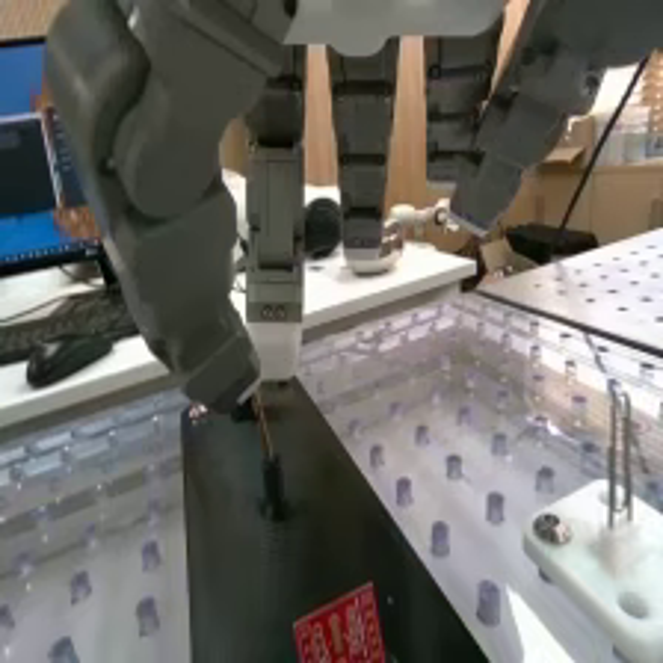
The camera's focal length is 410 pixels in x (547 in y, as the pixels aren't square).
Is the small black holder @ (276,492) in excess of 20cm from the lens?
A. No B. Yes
A
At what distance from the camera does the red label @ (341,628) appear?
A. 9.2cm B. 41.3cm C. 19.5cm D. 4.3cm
A
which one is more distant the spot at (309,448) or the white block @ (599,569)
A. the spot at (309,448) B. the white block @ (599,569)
A
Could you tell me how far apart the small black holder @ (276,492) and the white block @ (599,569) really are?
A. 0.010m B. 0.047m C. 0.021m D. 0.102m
D
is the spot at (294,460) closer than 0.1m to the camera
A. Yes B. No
B
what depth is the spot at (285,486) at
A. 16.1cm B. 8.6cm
A
